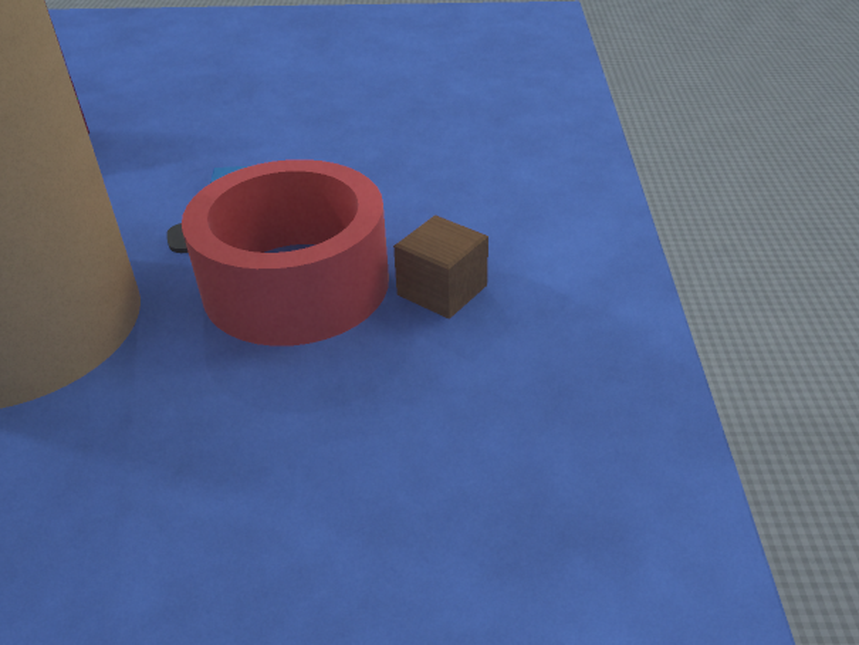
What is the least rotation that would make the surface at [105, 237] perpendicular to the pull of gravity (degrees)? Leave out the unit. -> 89
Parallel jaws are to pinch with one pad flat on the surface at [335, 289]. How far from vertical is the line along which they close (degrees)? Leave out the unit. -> 90
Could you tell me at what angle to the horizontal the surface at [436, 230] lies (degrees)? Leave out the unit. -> 0
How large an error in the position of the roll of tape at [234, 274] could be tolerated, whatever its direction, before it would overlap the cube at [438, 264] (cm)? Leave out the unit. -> 0.7
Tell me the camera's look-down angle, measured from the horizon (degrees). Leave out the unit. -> 41
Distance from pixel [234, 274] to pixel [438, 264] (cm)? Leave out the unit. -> 9.7
